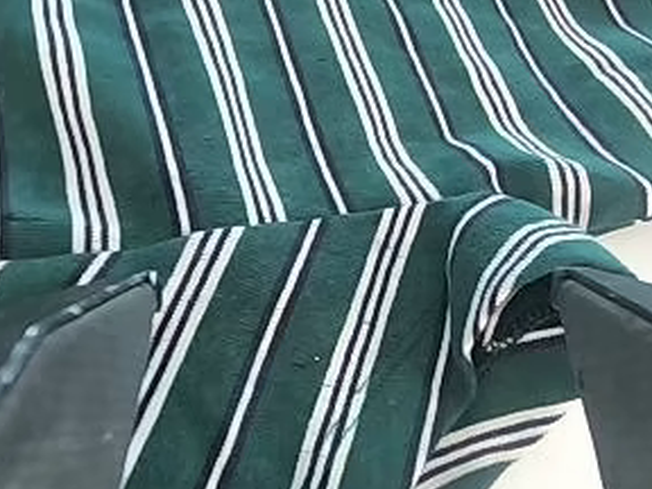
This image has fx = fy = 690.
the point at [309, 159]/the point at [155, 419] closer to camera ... the point at [155, 419]
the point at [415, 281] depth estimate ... 137 millimetres
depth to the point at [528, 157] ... 176 millimetres
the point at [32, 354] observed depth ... 69 millimetres
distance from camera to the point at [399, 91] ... 186 millimetres
